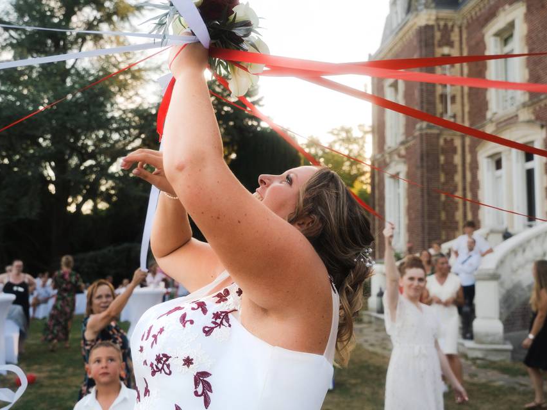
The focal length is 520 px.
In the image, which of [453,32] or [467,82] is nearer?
[467,82]

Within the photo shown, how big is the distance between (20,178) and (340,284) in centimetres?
2263

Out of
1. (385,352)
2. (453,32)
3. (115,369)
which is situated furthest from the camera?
(453,32)

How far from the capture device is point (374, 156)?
24.5 m

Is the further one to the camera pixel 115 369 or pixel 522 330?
pixel 522 330

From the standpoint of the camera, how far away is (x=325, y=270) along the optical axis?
1.42 metres

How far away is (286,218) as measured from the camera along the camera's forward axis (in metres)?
1.58

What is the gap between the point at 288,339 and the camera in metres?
1.34

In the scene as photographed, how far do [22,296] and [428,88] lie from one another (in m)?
15.0

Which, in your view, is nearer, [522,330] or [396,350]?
[396,350]

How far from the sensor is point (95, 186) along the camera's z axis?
907 inches

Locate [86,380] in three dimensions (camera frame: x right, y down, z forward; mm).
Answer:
(-1694, 1586, 4701)

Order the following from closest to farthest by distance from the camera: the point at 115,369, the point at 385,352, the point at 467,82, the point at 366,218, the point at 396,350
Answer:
the point at 467,82
the point at 366,218
the point at 115,369
the point at 396,350
the point at 385,352

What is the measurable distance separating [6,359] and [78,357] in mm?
1314

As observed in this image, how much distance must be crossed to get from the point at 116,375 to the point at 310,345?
3118 millimetres

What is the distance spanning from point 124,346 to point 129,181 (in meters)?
18.2

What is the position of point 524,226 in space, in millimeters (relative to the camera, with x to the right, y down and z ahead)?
(7340, 628, 15441)

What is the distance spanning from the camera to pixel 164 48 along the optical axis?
4.67ft

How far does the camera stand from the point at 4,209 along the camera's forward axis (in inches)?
835

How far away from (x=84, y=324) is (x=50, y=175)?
19.8m

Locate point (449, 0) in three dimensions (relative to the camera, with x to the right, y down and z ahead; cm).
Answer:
(654, -761, 1964)

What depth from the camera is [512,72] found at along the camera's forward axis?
1661 centimetres

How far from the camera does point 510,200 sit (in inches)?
635
